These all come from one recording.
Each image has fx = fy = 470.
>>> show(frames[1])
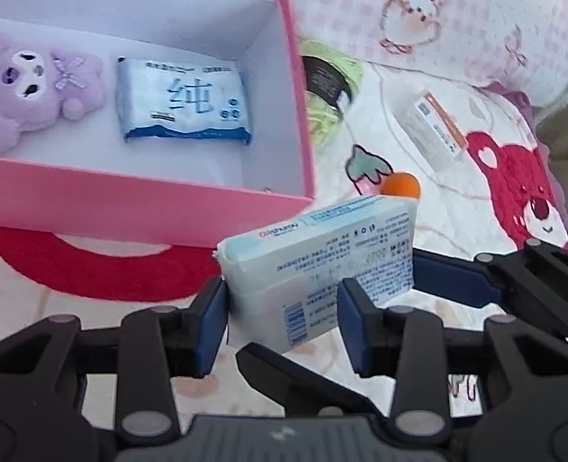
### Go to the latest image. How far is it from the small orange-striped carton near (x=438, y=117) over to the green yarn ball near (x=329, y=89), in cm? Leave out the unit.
19.2

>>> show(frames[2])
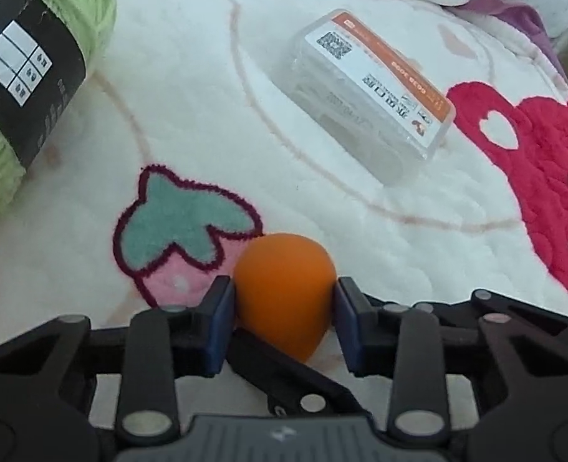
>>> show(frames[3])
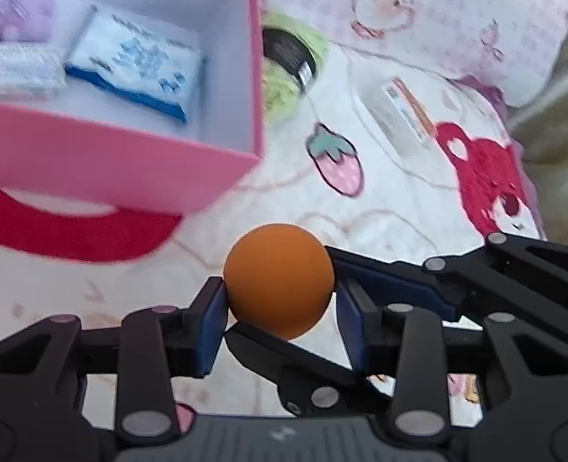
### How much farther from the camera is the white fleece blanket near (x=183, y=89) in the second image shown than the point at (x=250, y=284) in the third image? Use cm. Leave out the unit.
6.1

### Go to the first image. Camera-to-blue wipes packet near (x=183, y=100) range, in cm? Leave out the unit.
39.3

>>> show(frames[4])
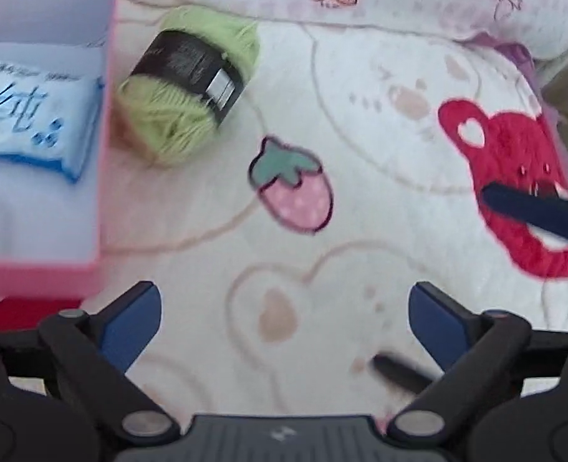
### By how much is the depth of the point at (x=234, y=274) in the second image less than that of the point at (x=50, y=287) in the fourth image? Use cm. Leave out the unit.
8.1

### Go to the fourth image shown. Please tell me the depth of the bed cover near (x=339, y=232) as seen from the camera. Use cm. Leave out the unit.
36.6

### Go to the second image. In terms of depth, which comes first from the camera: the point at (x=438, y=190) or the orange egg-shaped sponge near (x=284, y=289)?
orange egg-shaped sponge near (x=284, y=289)

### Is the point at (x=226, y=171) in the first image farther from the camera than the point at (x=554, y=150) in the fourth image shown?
no

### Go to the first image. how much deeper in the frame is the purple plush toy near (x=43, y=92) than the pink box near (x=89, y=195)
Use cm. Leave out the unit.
4.9

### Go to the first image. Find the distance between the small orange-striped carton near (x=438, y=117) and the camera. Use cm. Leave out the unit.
53.3

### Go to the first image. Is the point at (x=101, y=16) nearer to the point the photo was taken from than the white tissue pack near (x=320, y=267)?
no

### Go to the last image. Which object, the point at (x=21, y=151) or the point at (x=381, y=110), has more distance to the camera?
point at (x=381, y=110)

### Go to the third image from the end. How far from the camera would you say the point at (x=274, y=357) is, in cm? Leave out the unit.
13.6

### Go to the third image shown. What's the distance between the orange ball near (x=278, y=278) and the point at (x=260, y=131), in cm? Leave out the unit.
17.0

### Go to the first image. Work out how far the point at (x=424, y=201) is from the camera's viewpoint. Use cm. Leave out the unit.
51.2

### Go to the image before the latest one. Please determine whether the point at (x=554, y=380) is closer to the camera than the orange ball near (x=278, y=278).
yes

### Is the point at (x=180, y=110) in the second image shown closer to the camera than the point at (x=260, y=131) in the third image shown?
yes

